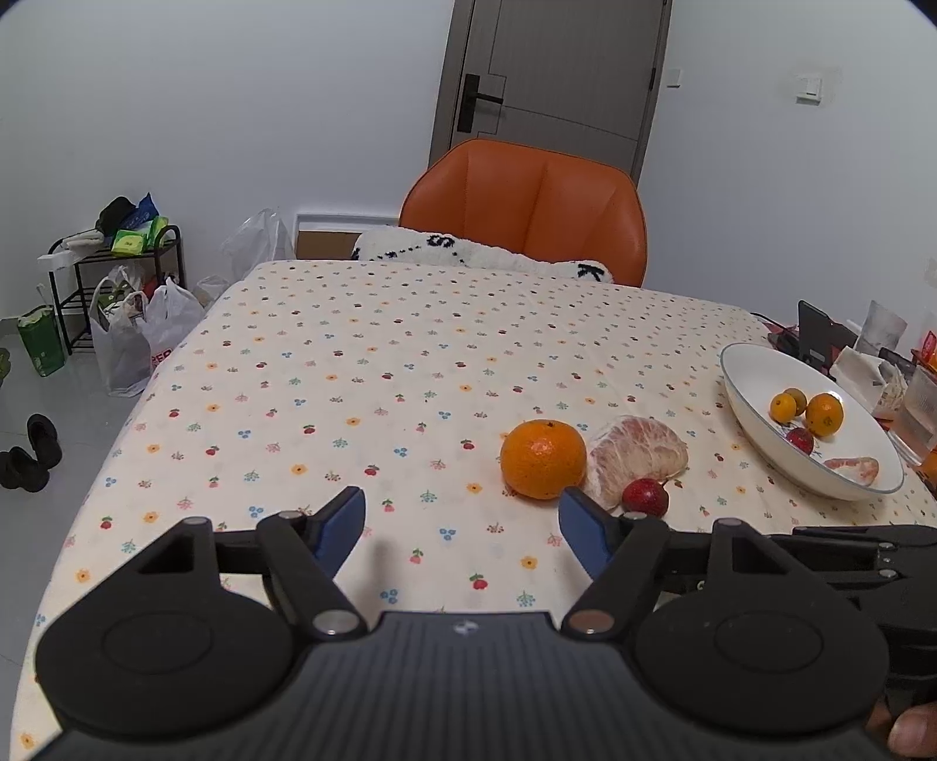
(1) Would turning the camera right swing it toward or away from the peeled segment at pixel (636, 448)?
[A] toward [B] away from
Solution: [A] toward
(2) Looking at a transparency of this image from its reverse side, is the red fruit at pixel (642, 495) to the left or right?
[A] left [B] right
Solution: [A] left
